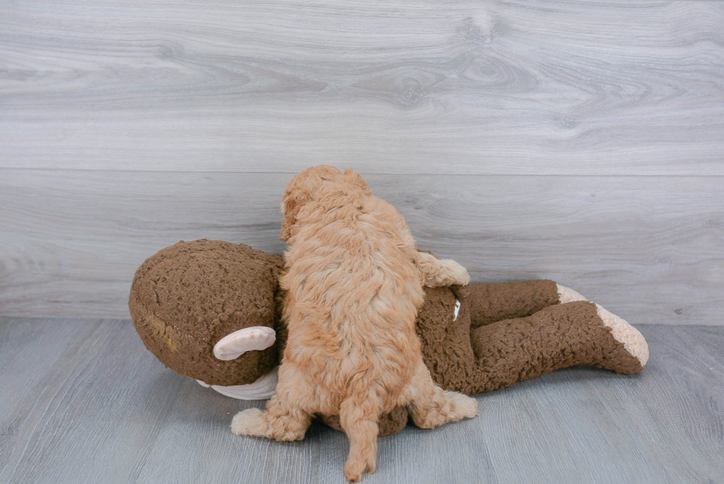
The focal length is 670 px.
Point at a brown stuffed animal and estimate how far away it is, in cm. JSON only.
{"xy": [453, 324], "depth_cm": 82.3}
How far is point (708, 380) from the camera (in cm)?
85.6
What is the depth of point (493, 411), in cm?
79.4
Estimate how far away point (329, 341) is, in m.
0.689
